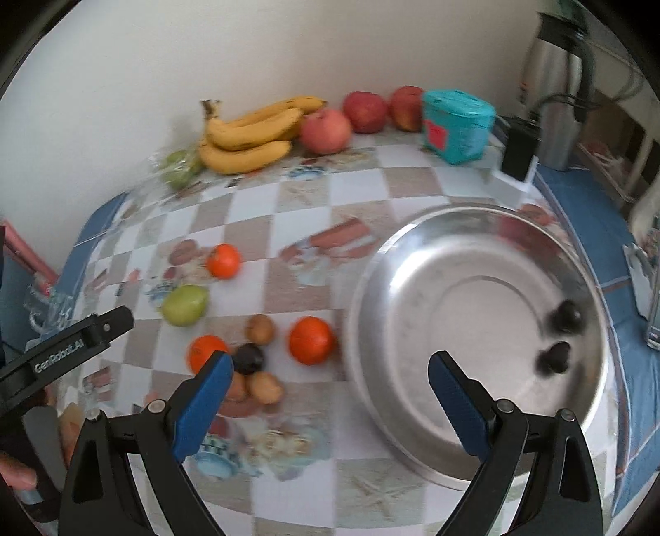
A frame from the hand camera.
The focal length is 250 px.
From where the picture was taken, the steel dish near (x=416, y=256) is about two hundred thirteen millimetres away.
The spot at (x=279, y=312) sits two hundred twenty-three millimetres from the camera.
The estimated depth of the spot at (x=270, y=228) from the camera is two hundred seventy-six millimetres.
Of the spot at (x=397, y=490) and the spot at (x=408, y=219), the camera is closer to the spot at (x=397, y=490).
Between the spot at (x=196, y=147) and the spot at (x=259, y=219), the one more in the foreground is the spot at (x=259, y=219).
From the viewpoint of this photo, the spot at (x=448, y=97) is two hundred twenty-two millimetres away.
